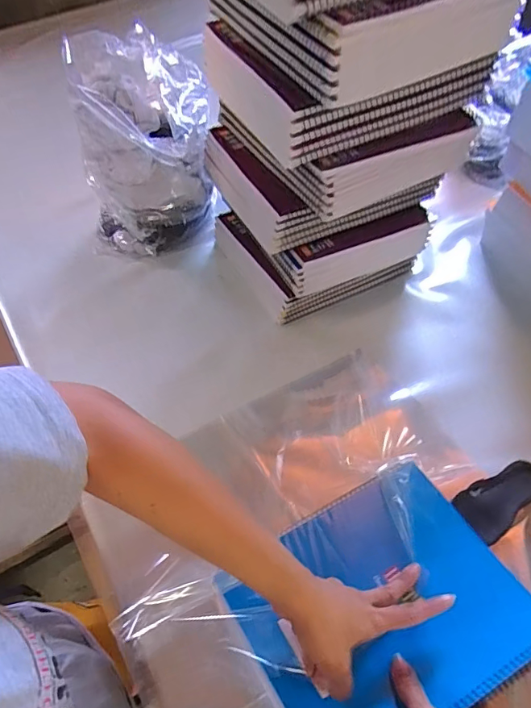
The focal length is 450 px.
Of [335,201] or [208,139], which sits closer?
[335,201]

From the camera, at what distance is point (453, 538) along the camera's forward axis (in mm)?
433

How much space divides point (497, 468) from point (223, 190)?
0.512 meters

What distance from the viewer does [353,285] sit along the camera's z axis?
27.69 inches

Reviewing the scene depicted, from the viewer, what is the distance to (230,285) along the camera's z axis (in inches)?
28.13

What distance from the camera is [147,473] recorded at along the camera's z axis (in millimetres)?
272

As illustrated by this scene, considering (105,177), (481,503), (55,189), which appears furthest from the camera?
(55,189)

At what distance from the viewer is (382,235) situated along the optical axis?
25.17 inches

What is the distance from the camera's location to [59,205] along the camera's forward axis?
85.3 centimetres

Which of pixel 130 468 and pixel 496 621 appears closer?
pixel 130 468

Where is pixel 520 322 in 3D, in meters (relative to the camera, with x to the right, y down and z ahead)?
(0.364, -0.032, 0.715)

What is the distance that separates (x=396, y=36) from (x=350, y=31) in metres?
0.056

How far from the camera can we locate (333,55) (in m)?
0.434

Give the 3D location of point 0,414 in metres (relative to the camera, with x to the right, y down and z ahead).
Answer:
(-0.138, 0.033, 0.220)

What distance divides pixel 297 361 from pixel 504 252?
1.216ft

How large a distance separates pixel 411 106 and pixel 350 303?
0.836ft

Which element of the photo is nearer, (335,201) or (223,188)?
(335,201)

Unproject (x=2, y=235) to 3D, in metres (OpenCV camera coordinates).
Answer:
(-0.524, -0.221, 0.908)

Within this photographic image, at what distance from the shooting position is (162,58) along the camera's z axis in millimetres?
662

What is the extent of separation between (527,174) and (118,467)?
69.2 cm

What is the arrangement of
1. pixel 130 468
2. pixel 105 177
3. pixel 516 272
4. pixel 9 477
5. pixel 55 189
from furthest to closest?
pixel 55 189 > pixel 516 272 > pixel 105 177 > pixel 130 468 > pixel 9 477

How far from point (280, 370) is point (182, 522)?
14.06 inches

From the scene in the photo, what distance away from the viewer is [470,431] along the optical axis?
1.890 ft
